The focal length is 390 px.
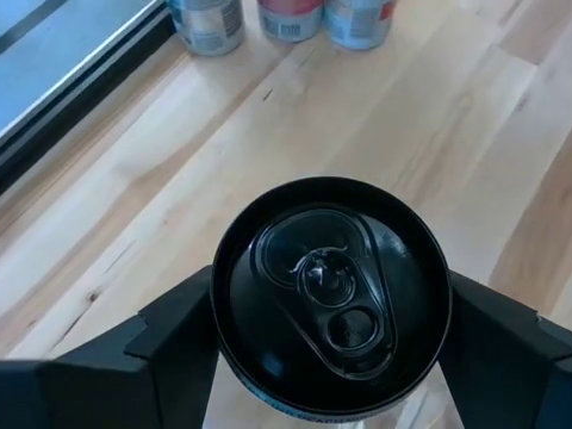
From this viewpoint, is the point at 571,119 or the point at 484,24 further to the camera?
the point at 484,24

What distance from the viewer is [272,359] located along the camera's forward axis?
86 mm

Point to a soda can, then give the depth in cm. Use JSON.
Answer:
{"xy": [328, 293], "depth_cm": 8.9}

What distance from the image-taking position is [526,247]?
0.853 feet

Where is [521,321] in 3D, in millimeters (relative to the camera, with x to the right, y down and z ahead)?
(44, 20, 71)

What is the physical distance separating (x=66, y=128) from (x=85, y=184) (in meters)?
0.05

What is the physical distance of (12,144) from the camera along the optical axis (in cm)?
29.3

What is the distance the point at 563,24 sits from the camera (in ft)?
1.08

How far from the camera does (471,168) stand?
11.15 inches

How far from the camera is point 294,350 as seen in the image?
0.283ft

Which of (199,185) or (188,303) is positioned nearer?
(188,303)

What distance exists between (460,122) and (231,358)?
28.0 cm

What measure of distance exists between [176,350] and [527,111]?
32.9 centimetres

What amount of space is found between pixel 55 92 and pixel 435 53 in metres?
0.31

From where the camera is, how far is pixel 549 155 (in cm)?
28.4

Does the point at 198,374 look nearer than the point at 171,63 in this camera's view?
Yes

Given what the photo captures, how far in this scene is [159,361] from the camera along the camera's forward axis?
0.207 feet

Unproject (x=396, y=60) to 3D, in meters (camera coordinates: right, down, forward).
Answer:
(0.093, -0.130, 0.322)
